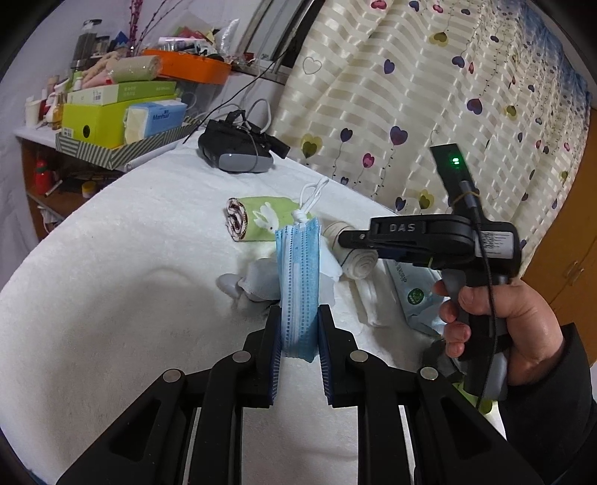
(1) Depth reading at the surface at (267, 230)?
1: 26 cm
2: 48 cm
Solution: 1
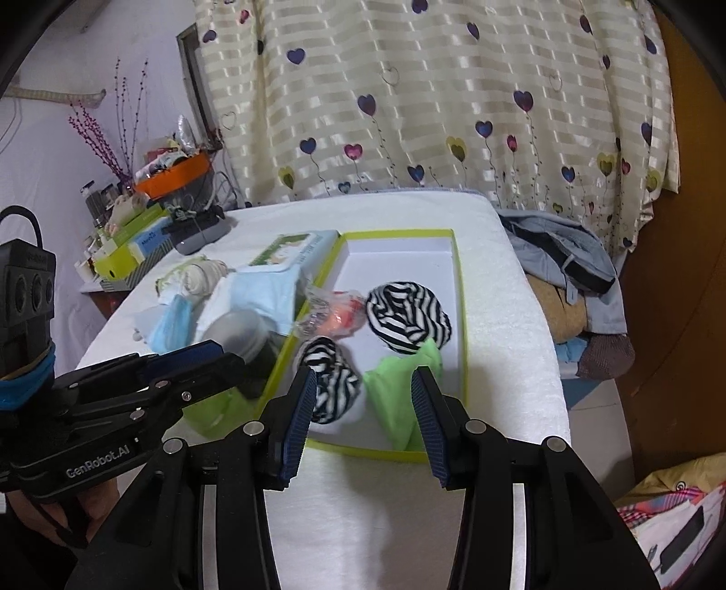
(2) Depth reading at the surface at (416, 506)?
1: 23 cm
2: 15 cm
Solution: 2
